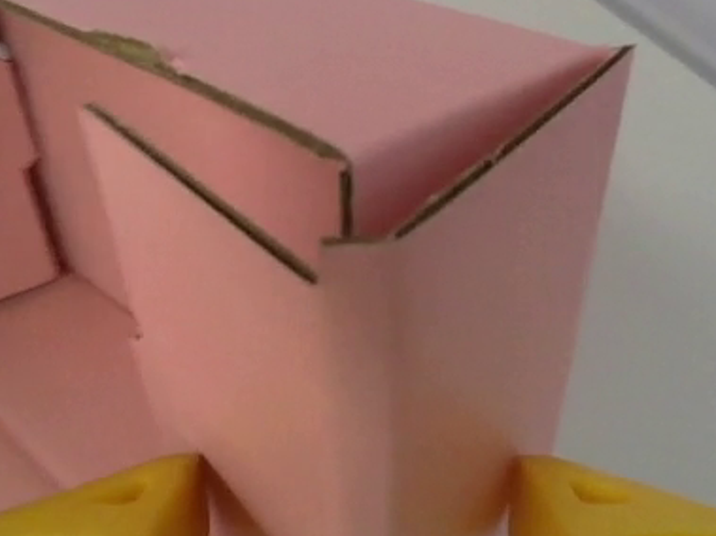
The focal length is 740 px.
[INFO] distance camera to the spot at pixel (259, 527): 93mm
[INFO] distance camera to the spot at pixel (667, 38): 475mm
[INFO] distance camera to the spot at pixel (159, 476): 85mm
